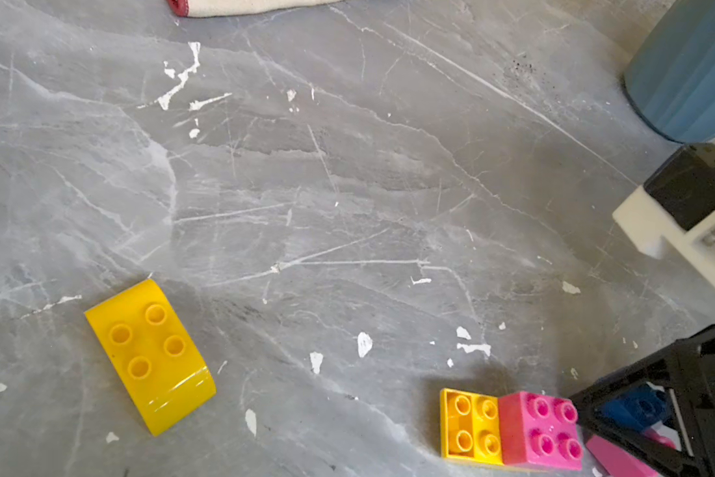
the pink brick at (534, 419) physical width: 3.6 cm.
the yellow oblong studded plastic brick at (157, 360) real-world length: 6.0 cm.
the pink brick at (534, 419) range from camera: 21.1 cm.
